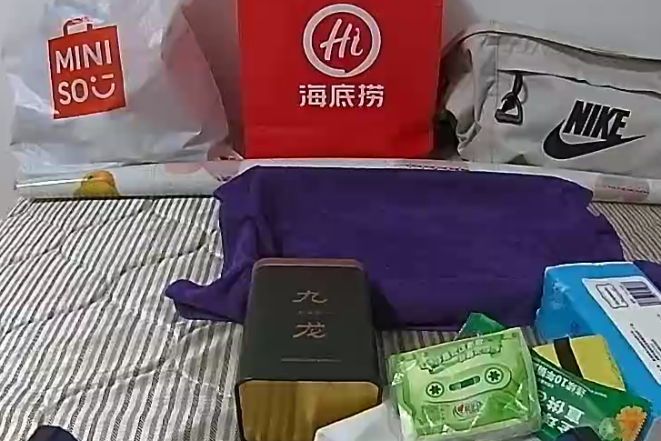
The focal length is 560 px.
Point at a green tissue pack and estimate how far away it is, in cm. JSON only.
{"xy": [465, 393], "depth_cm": 27.3}
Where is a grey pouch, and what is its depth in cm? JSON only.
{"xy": [525, 97], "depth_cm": 60.0}
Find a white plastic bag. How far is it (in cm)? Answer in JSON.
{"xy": [106, 68], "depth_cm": 51.6}
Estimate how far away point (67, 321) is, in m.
0.418
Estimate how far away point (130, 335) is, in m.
0.410
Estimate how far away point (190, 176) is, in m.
0.574
